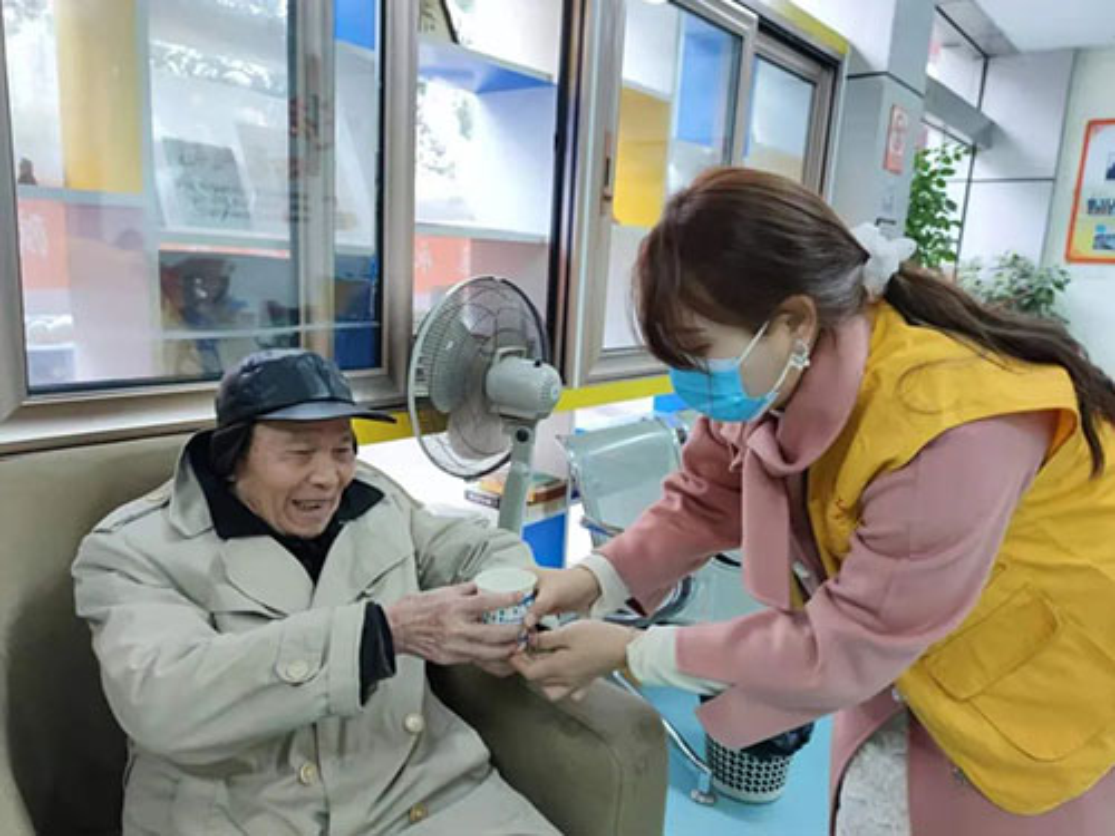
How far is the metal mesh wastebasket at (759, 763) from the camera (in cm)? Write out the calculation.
Edges: (705, 750), (812, 736)
True span ≈ 29.0 cm
Apparent span = √((812 − 705)² + (750 − 736)²) = 108 px
Focal length ≈ 780 px
Depth = focal length × true span ÷ apparent span = 780 × 29.0 ÷ 108 = 209.4 cm
